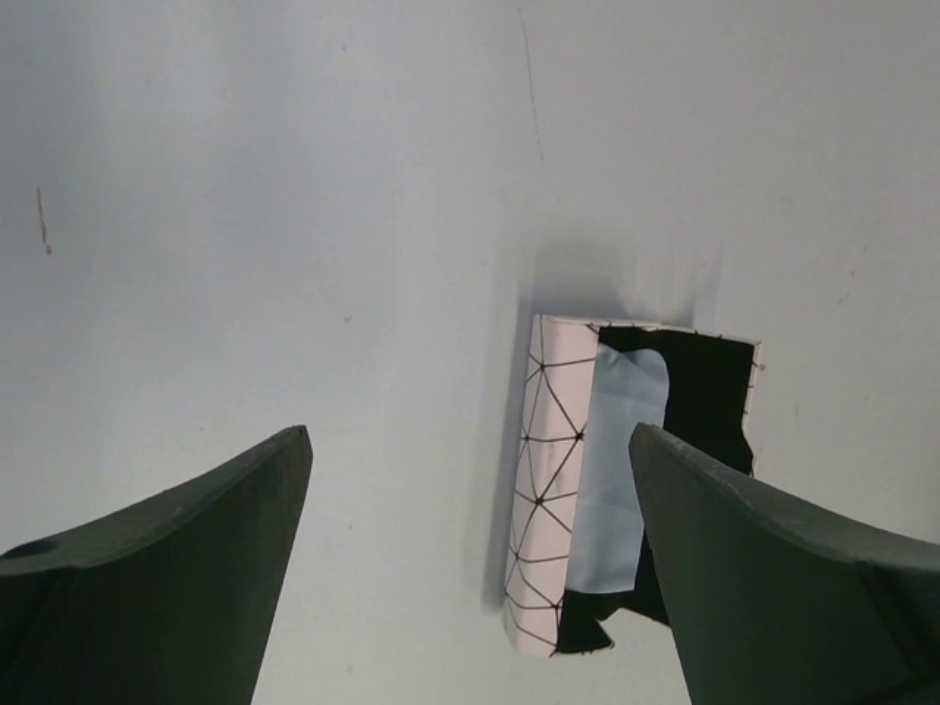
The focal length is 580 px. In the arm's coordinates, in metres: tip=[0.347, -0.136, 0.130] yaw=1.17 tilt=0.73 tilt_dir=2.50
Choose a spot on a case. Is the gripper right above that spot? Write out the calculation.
Case: pixel (551, 485)
Where the gripper would land: (416, 352)
Error right in the image ≈ 0.058 m
Error up in the image ≈ -0.059 m
Image right, in the arm's axes = (cos(yaw), sin(yaw)) = (cos(1.17), sin(1.17)) = (0.390, 0.921)
Image up, in the arm's axes = (-sin(yaw), cos(yaw)) = (-0.921, 0.390)
Move = error right * image right + error up * image up = 0.058 * (0.390, 0.921) + (-0.059) * (-0.921, 0.390) = (0.077, 0.030) m
New position = tip + move = (0.347, -0.136) + (0.077, 0.030) = (0.424, -0.106) m
Length of the move = sqrt(0.077^2 + 0.030^2) = 0.083 m
Lined up (within 0.02 m)? 0.083 >= 0.02, so no
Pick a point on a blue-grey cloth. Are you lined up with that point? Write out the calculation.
Blue-grey cloth: pixel (619, 470)
Where the gripper would land: (416, 352)
Error right in the image ≈ 0.098 m
Error up in the image ≈ -0.062 m
Image right, in the arm's axes = (cos(yaw), sin(yaw)) = (cos(1.17), sin(1.17)) = (0.390, 0.921)
Image up, in the arm's axes = (-sin(yaw), cos(yaw)) = (-0.921, 0.390)
Move = error right * image right + error up * image up = 0.098 * (0.390, 0.921) + (-0.062) * (-0.921, 0.390) = (0.095, 0.066) m
New position = tip + move = (0.347, -0.136) + (0.095, 0.066) = (0.442, -0.070) m
Length of the move = sqrt(0.095^2 + 0.066^2) = 0.116 m
Lined up (within 0.02 m)? 0.116 >= 0.02, so no
